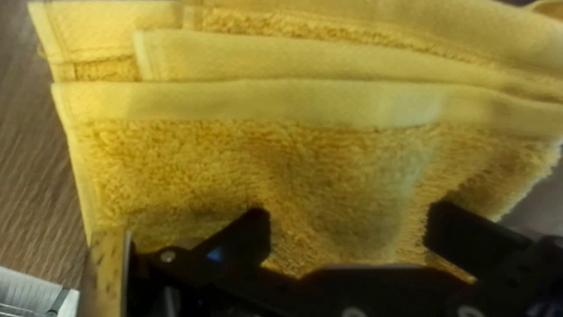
The distance from the camera to the folded yellow terry-cloth towel at (246, 167) is 128 mm.
The point at (239, 74) appears at a camera distance of 114 mm.
Checking the point at (224, 90) against the point at (194, 262), the farther from the camera turns out to be the point at (224, 90).
As the crow flies, the folded yellow terry-cloth towel at (246, 167) to the point at (15, 104) is 84 mm.
The actual distance between the point at (224, 90) and the point at (255, 123) is close to 17 mm.
